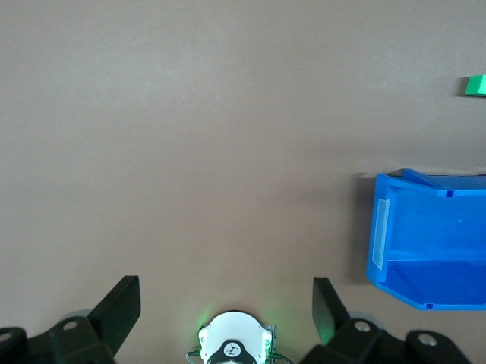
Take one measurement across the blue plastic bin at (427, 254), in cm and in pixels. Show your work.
Physical span: about 25.6 cm
Opposite edges: (426, 175), (426, 309)
Span in pixels = 309 - 175 = 134 px
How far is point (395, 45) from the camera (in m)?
0.57
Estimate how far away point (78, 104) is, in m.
0.62
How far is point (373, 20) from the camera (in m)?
0.56
